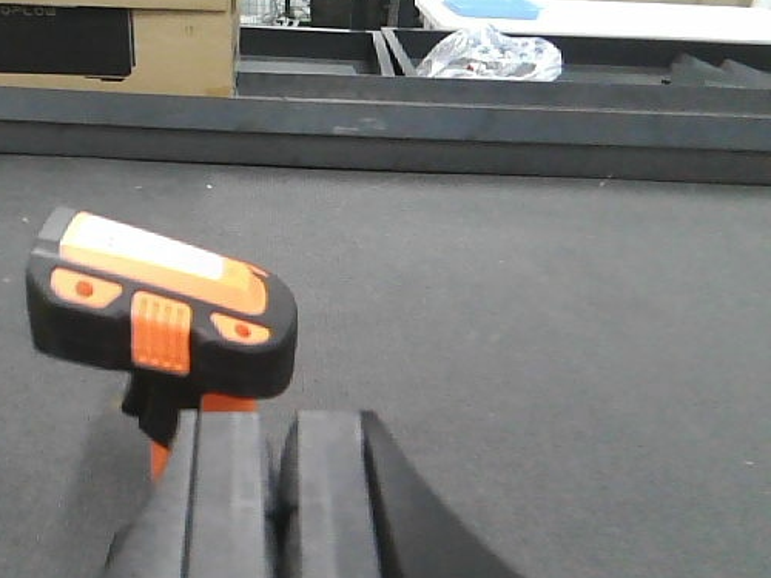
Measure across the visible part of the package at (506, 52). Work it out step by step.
True span: about 23.6 cm
Endpoints: (433, 50), (561, 54)
Span in pixels = sqrt((561 - 433)^2 + (54 - 50)^2) = 128 px
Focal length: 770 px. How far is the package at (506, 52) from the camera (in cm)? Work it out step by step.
Distance = focal length * true span / span in pixels = 770 * 23.6 / 128 = 142.0 cm
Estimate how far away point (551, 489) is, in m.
0.430
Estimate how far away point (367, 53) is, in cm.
163.1
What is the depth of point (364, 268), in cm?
65.5
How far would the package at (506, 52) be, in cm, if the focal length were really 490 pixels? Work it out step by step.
Distance = focal length * true span / span in pixels = 490 * 23.6 / 128 = 90.3 cm
